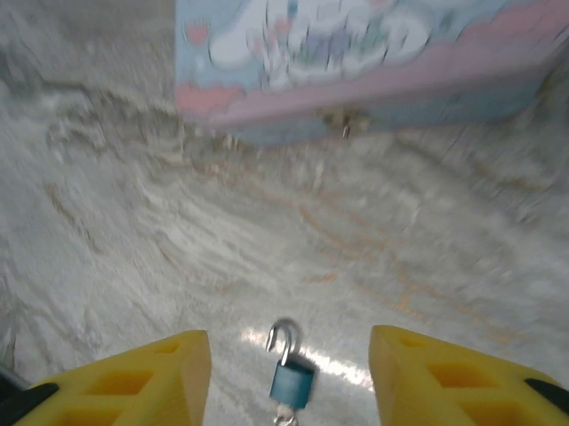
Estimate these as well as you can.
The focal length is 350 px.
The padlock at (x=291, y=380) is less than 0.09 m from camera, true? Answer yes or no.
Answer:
no
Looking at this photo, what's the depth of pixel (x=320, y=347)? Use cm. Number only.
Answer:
22.5
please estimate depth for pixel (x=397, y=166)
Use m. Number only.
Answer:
0.205
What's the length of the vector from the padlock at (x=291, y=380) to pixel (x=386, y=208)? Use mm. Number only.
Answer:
125
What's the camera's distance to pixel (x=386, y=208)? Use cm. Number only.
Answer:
20.8
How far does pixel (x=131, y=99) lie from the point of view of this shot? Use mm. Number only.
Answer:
316
